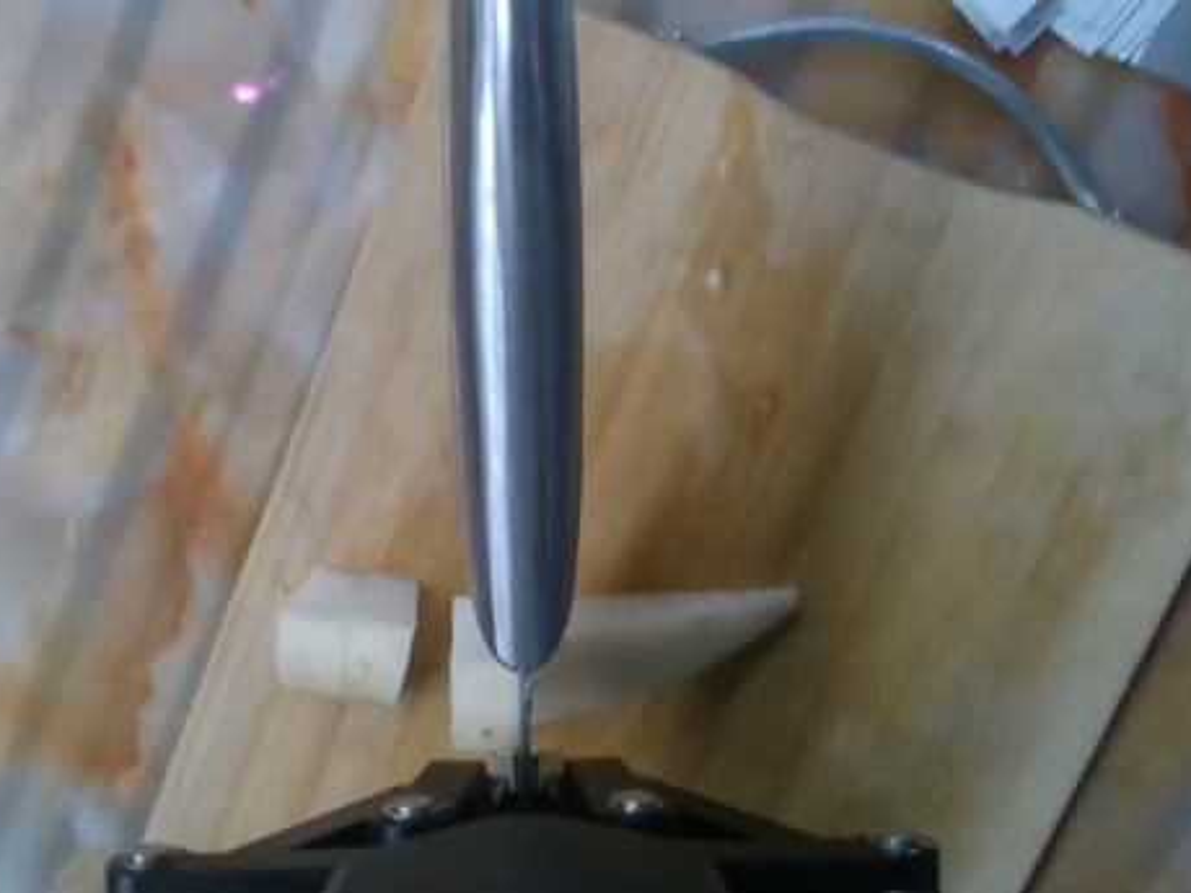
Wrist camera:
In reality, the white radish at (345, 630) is 34mm wide.
